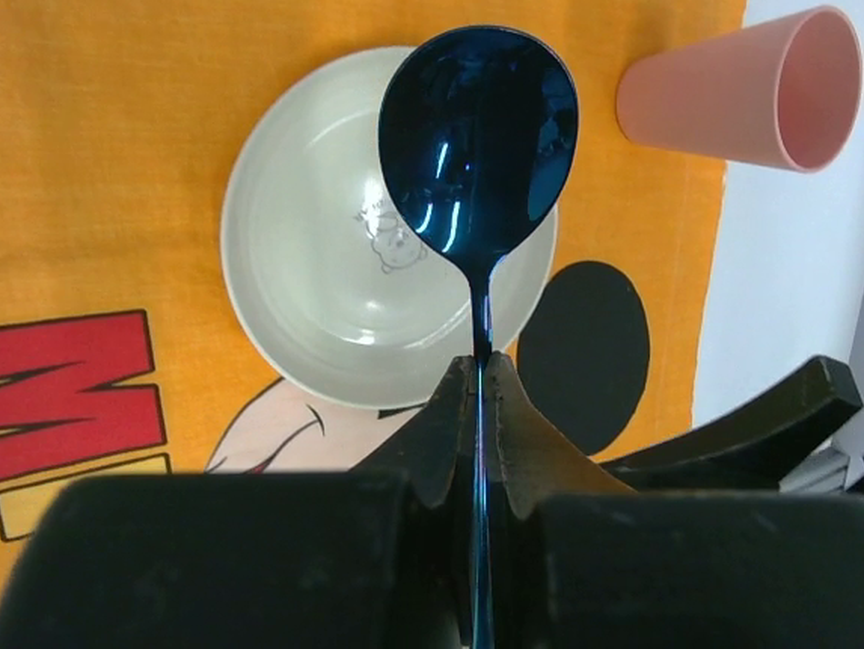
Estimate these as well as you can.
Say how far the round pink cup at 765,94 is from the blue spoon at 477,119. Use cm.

It comes to 24.0 cm.

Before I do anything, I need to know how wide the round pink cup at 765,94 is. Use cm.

Close to 7.6 cm.

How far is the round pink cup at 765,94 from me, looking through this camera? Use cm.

Roughly 30.5 cm from the viewpoint.

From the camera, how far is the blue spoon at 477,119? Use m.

I'd say 0.129 m.

